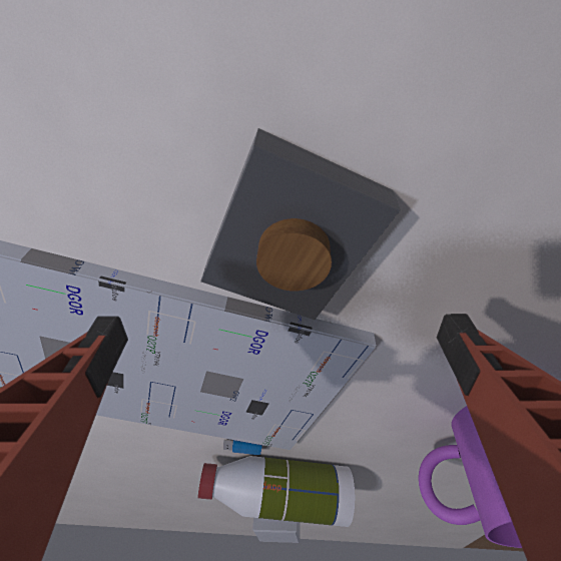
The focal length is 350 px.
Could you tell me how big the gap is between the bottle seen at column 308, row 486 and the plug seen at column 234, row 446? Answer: Around 10mm
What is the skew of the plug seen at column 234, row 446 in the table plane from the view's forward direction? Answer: Around 86°
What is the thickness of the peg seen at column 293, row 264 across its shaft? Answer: Around 31mm
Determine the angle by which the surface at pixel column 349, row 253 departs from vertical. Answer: Around 90°
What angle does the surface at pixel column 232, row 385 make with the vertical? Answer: Around 90°
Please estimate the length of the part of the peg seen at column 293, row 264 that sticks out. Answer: Around 11mm
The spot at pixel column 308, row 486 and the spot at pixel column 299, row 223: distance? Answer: Around 283mm
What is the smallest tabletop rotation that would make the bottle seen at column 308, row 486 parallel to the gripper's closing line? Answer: Around 9°
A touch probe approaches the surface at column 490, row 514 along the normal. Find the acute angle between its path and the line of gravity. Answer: Around 90°
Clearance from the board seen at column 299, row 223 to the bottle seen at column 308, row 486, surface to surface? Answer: Around 216mm
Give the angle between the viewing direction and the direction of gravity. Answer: Around 43°
